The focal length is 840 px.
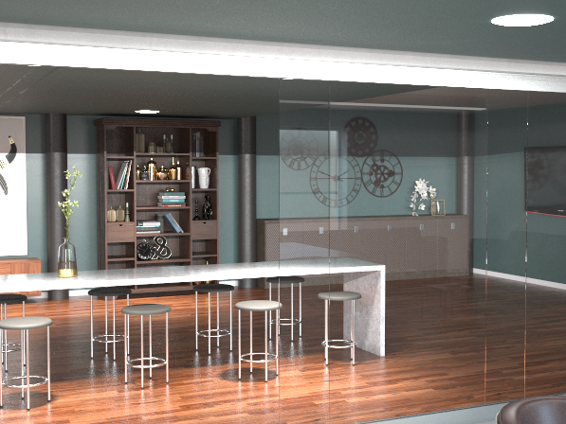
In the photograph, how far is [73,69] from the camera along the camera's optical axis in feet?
16.9

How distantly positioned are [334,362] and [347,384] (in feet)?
0.48

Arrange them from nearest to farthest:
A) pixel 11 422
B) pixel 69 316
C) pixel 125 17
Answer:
pixel 125 17 → pixel 11 422 → pixel 69 316

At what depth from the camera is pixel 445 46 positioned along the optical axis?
4.11m

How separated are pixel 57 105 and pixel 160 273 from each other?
2.90m

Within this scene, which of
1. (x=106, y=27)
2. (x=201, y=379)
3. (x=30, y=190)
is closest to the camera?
(x=106, y=27)

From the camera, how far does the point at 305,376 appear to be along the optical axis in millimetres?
4280

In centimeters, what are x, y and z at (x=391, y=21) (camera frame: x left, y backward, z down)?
(-44, -341, -78)

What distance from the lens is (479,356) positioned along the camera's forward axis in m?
4.70

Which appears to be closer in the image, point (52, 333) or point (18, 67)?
point (18, 67)

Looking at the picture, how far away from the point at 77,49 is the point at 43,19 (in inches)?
12.2

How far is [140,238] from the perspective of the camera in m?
9.78

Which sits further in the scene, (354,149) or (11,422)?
(11,422)

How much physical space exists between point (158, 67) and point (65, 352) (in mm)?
3448

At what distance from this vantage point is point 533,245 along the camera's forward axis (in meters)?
4.82

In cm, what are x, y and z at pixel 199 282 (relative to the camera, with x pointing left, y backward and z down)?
(96, -971, 81)

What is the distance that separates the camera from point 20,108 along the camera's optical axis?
8.45 meters

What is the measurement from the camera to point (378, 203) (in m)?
4.39

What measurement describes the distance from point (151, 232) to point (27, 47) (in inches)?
233

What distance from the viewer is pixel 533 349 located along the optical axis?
485cm

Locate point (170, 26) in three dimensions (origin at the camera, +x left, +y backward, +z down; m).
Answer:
(0.48, -3.57, -0.79)

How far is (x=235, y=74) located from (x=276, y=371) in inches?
99.6

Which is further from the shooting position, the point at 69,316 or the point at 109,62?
the point at 69,316
